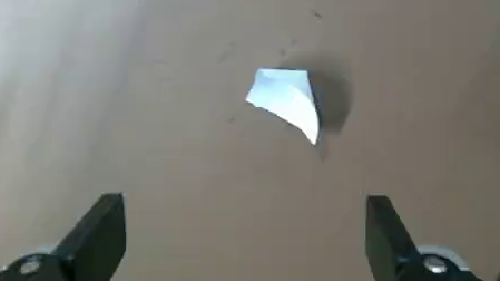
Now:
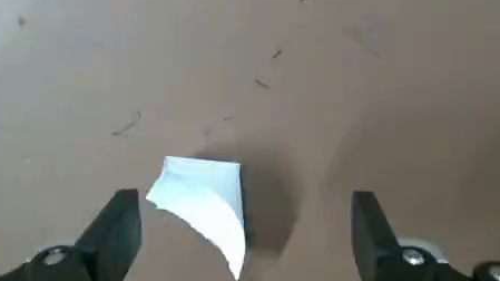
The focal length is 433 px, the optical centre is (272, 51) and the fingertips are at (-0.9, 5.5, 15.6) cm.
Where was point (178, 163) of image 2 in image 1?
[267, 72]
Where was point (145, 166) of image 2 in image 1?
[243, 78]
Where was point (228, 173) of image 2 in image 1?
[301, 76]
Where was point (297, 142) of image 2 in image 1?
[347, 52]
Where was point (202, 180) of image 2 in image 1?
[284, 82]
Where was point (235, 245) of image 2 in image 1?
[310, 125]
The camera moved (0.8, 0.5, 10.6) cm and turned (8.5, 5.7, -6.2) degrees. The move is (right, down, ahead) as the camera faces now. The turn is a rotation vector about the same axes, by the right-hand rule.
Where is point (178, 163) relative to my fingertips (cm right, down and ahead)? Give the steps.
In image 1: (267, 72)
Lens distortion: small
Corrected for the turn = (267, 72) rotated by (-8.5, -5.7, 6.2) degrees = (217, 135)
Shift in x = 217 − 178 = 39 px
Pixels from centre = 217 − 272 = -55 px
Depth = (focal length × move right − pixels from centre × move ahead) ÷ shift = (433 × 0.8 − (-55) × 10.6) ÷ 39 = (346.4 − (-583)) ÷ 39 = 929.4 ÷ 39 = 23.8 cm
Right of the camera = (x − centre x) × depth ÷ focal length = (178 − 272) × 23.8 ÷ 433 = -5.2 cm
Down from the camera = (y − centre y) × depth ÷ focal length = (163 − 51) × 23.8 ÷ 433 = 6.2 cm
Offset = (right, down, depth) − fingertips = (-5.2, 6.2, 23.8) − (-0.9, 5.5, 15.6) = (-4.3, 0.7, 8.2) cm
Is that point where the fingertips would close? no
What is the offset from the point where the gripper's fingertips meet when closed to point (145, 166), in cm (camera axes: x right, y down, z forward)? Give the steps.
In image 1: (243, 78)
Lens distortion: small
Corrected for the turn = (243, 78) rotated by (-8.5, -5.7, 6.2) degrees = (192, 138)
Shift in x = 192 − 145 = 47 px
Pixels from centre = 192 − 272 = -80 px
Depth = (focal length × move right − pixels from centre × move ahead) ÷ shift = (433 × 0.8 − (-80) × 10.6) ÷ 47 = (346.4 − (-848)) ÷ 47 = 1194.4 ÷ 47 = 25.4 cm
Right of the camera = (x − centre x) × depth ÷ focal length = (145 − 272) × 25.4 ÷ 433 = -7.4 cm
Down from the camera = (y − centre y) × depth ÷ focal length = (166 − 51) × 25.4 ÷ 433 = 6.7 cm
Offset = (right, down, depth) − fingertips = (-7.4, 6.7, 25.4) − (-0.9, 5.5, 15.6) = (-6.5, 1.2, 9.8) cm
Is that point where the fingertips would close? no
